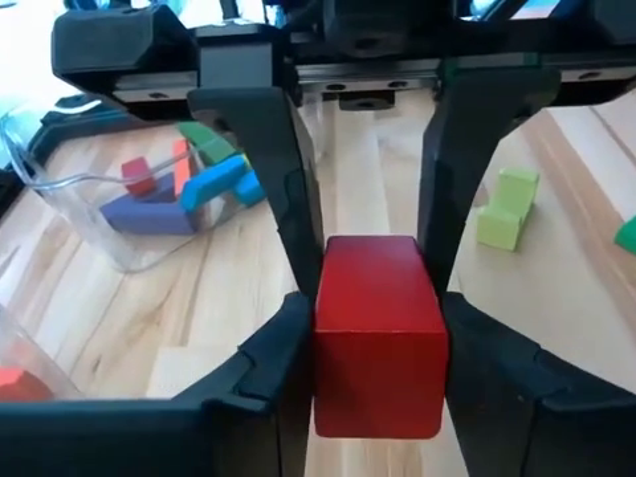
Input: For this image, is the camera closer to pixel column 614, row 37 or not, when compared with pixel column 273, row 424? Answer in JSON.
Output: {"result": false}
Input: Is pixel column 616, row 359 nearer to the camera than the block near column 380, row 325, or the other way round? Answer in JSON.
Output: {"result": "block near column 380, row 325"}
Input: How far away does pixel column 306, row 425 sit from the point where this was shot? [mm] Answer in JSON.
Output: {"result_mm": 87}
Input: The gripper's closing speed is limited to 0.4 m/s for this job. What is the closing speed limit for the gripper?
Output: 0.4 m/s.
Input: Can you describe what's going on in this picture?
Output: A black gripper holds a block above a light wooden surface, with more colourful blocks and clear containers around it.
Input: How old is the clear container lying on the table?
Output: Can't tell from the photo.
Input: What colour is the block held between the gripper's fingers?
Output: Red.
